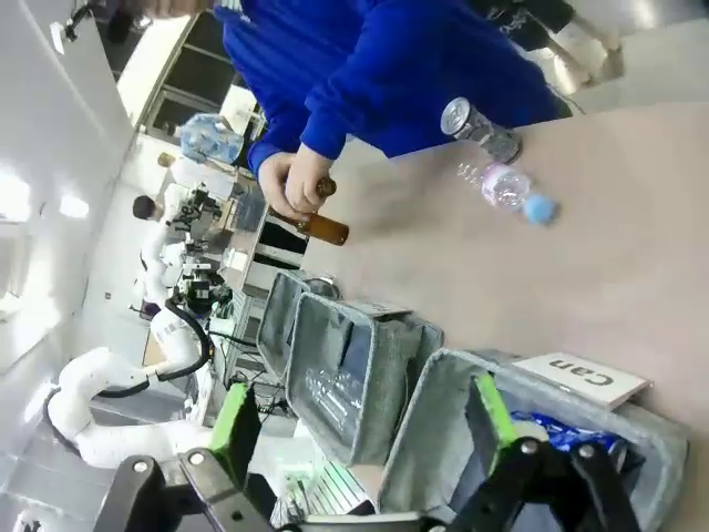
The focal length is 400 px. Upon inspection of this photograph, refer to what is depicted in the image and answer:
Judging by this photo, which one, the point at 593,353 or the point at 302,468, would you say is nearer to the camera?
the point at 593,353

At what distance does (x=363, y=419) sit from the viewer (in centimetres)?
49.4

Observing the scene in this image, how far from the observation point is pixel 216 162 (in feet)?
14.151

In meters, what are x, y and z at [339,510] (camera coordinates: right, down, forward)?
(-0.037, 0.574, 0.858)

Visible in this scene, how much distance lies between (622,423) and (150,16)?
2.828ft

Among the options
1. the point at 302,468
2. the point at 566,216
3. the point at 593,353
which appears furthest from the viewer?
the point at 302,468

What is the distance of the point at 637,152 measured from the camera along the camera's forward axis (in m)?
0.332

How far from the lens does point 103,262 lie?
4.608 m

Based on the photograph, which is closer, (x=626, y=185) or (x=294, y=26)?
(x=626, y=185)

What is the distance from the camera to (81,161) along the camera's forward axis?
10.712ft

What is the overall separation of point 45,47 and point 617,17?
3.447 meters

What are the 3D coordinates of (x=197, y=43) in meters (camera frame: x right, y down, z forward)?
(-2.367, -3.489, 4.993)

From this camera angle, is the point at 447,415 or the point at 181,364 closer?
the point at 447,415

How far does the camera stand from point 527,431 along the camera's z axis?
3.99 inches

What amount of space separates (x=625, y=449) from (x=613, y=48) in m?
1.845

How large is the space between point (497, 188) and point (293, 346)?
18.69 inches

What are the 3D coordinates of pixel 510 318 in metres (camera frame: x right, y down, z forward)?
(0.183, 0.051, 0.444)

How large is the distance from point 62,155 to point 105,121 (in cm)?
98.3

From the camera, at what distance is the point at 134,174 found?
15.639 feet

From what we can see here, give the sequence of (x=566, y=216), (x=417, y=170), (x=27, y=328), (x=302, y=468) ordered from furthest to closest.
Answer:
(x=27, y=328) → (x=302, y=468) → (x=417, y=170) → (x=566, y=216)

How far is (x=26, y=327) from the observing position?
9.096 feet

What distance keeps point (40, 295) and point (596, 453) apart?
4269mm

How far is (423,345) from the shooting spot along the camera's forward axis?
1.799ft
